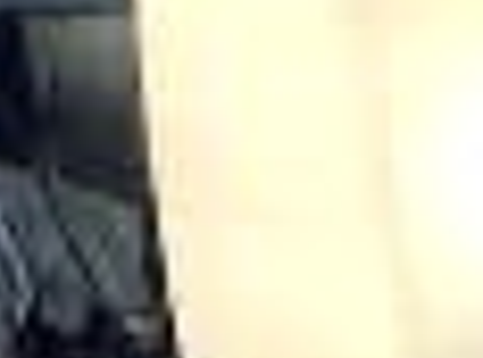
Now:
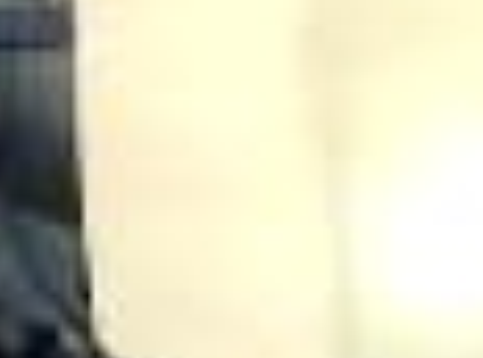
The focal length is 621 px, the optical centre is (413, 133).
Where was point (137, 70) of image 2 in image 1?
[222, 42]
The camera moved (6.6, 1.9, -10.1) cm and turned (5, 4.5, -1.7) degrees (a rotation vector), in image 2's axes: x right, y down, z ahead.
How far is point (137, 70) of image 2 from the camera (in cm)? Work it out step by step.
In image 1: (222, 42)
Lens distortion: too large to triangulate
Depth ≈ 36.7 cm
